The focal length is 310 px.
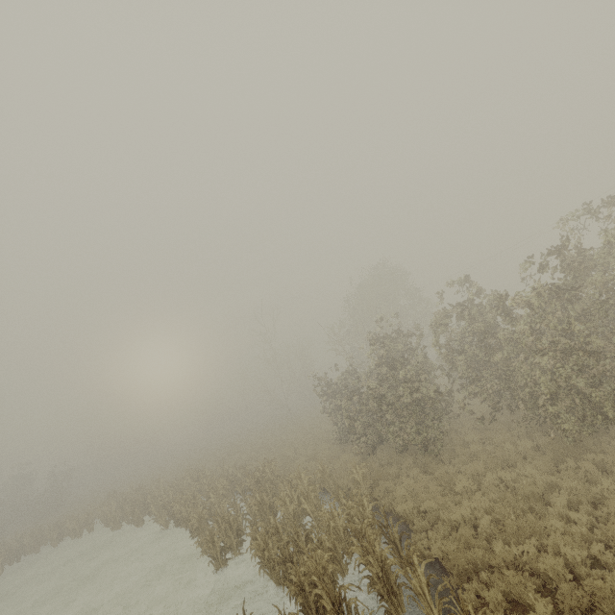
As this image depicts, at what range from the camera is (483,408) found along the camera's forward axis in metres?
16.4

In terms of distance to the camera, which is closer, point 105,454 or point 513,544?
point 513,544

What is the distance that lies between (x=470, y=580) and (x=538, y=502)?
10.2ft

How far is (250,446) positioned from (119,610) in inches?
738

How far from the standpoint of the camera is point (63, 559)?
70.6ft

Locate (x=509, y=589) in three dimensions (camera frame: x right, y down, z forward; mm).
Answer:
(4201, 5858, 6387)

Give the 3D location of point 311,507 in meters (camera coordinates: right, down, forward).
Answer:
(0.17, 7.69, 11.80)

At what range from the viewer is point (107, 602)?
45.2ft

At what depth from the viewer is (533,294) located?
33.6 ft

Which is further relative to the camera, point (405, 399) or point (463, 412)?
point (463, 412)

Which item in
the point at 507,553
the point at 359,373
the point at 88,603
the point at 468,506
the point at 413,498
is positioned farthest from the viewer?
the point at 359,373

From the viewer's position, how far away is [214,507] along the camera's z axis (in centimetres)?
1681

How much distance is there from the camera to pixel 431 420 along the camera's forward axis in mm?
13484

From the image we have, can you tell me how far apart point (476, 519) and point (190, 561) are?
1291cm

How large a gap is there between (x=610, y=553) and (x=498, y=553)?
7.24ft

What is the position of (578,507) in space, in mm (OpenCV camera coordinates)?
(7159, 5284, 8109)

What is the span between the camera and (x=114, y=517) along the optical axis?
2227 cm

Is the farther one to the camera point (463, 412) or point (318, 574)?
point (463, 412)

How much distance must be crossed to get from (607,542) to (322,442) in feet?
57.7

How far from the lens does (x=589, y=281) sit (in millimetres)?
10430

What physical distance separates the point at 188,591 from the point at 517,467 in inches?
523

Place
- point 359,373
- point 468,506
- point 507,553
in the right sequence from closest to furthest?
point 507,553
point 468,506
point 359,373
